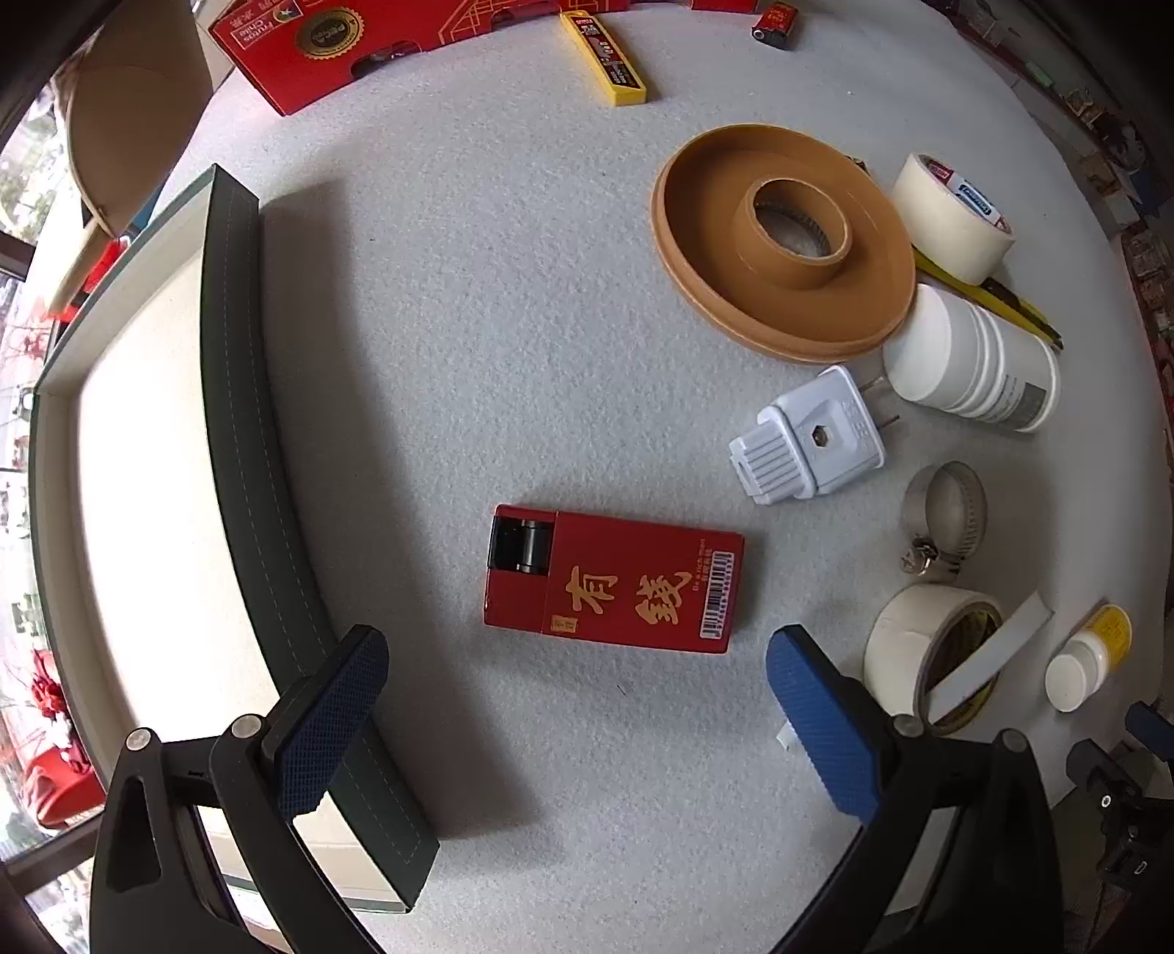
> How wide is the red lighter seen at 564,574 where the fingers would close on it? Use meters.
I'd say 0.033 meters.
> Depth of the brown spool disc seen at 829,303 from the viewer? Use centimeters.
Roughly 10.7 centimeters.
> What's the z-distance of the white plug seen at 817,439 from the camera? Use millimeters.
Around 111 millimeters.
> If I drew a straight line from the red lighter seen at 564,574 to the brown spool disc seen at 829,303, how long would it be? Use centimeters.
My estimate is 10.9 centimeters.
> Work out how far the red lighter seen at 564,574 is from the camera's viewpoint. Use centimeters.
11.7 centimeters from the camera.
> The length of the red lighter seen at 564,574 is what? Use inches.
That's around 2.6 inches.
